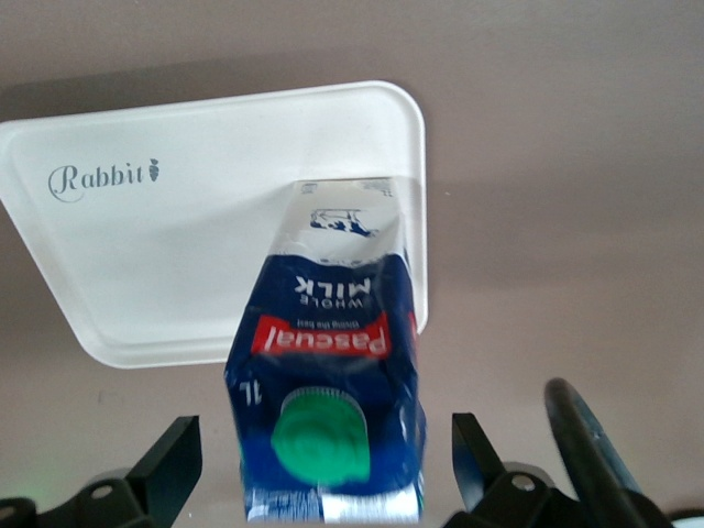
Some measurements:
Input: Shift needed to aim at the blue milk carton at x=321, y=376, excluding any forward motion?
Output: 0.1 cm left, 2.0 cm up
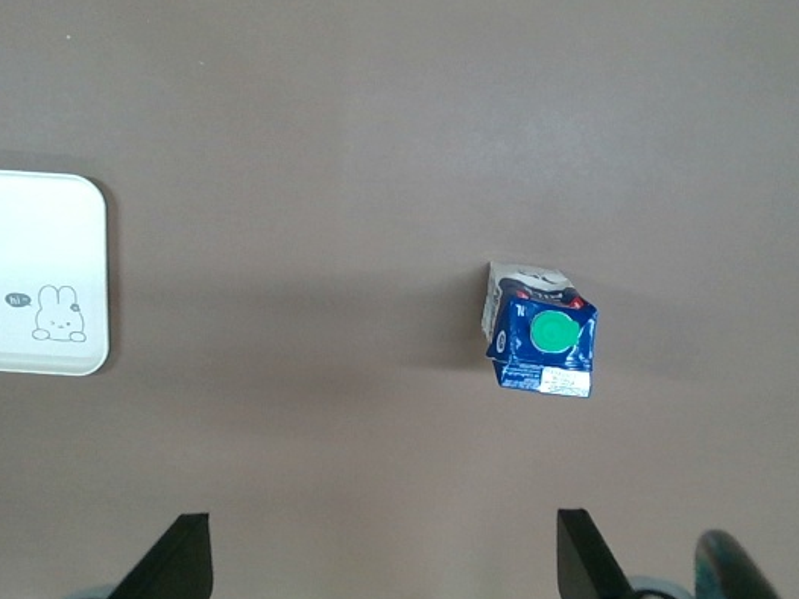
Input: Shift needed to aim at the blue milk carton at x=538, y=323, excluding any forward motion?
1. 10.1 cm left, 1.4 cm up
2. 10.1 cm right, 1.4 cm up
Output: 2. 10.1 cm right, 1.4 cm up
